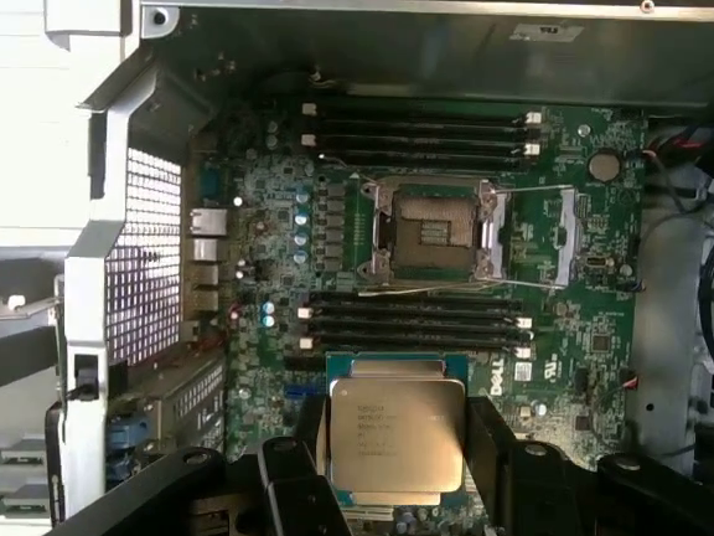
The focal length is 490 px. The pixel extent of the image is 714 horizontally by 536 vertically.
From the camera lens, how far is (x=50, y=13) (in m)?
0.191

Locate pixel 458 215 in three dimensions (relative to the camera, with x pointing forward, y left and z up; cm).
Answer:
(34.0, -7.0, 3.7)

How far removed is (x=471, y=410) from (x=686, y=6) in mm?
176

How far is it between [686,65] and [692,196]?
0.140 metres

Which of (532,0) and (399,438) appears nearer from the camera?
(399,438)

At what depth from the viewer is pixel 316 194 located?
34.4 cm

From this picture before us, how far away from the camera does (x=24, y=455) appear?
352mm

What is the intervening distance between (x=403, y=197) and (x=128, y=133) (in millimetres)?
185

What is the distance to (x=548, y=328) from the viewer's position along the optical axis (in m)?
0.344

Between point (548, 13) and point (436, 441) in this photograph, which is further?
point (548, 13)

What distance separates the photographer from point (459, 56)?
249 mm

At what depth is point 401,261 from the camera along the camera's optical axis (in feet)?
1.123

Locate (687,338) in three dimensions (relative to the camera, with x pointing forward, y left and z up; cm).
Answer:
(35.3, -24.2, -5.1)

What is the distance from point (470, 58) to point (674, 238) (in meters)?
0.215

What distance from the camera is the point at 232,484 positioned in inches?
3.78

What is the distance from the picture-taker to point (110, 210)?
21.1 cm

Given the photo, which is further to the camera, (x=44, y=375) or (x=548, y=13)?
(x=44, y=375)
